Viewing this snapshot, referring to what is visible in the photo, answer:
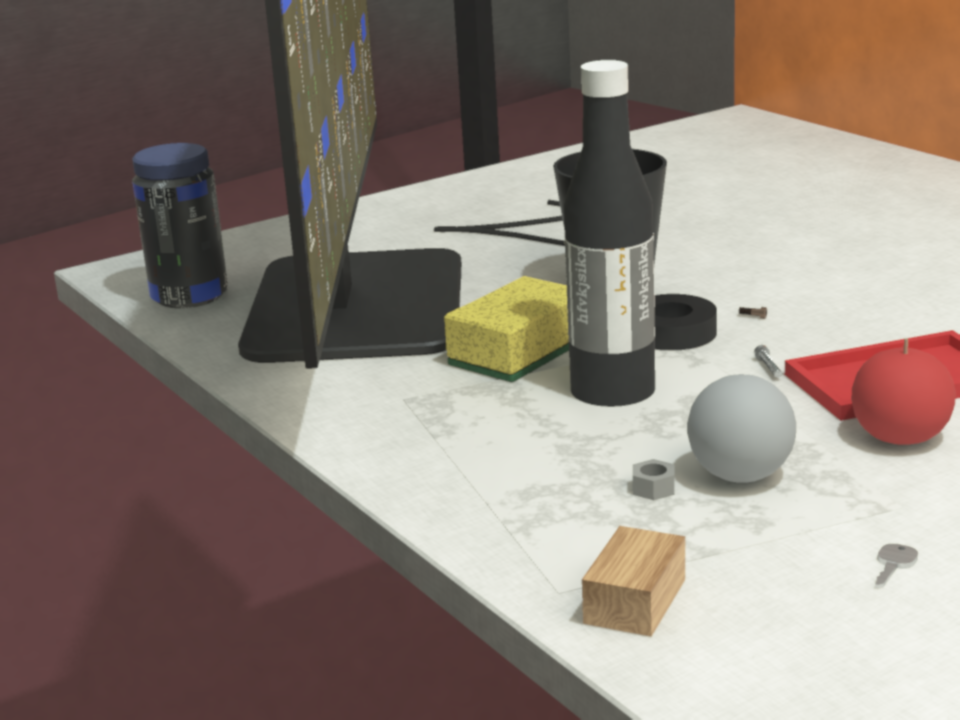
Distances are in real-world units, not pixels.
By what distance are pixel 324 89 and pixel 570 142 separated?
316.4cm

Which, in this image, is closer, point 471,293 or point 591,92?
point 591,92

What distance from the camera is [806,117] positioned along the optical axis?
1.737m

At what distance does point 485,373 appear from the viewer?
1.156m

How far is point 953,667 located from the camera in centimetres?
79.5

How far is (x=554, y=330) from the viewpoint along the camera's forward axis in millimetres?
1169

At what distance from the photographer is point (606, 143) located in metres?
1.037

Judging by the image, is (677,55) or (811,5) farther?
(677,55)

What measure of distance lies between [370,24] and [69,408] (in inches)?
69.71

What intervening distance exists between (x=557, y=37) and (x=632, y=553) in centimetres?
397.9

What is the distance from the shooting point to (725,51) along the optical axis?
4275 mm

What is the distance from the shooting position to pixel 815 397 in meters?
1.088

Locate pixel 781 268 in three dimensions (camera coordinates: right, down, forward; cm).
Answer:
(25.2, -7.6, 132.7)

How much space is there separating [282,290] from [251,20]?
2.821 meters

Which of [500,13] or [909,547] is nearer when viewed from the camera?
[909,547]

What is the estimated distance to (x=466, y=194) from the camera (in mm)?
1566

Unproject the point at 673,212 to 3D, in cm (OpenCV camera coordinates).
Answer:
(18.0, -13.7, 147.8)
